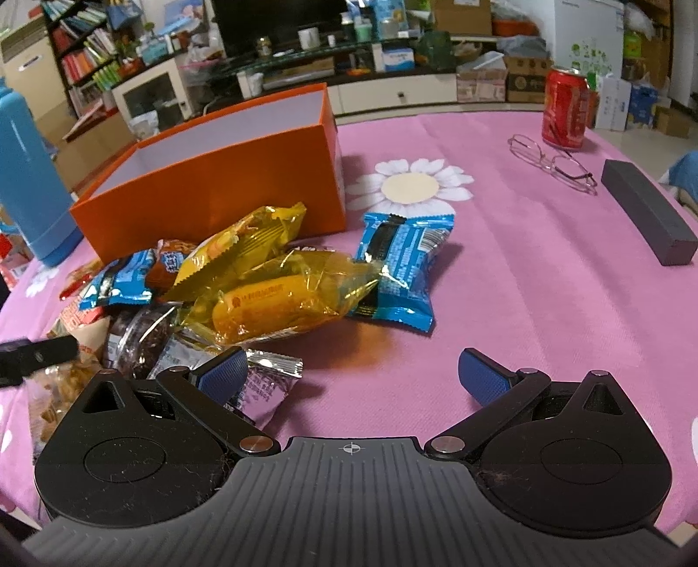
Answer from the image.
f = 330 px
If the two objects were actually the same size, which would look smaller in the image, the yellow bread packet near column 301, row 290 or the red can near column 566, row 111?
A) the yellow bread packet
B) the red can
B)
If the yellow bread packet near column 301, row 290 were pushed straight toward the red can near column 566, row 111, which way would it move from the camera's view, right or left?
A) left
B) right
B)
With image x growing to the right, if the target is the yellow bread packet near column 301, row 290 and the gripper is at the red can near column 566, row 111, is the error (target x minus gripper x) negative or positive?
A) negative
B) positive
A)
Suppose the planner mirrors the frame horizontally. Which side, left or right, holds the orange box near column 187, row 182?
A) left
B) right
B)
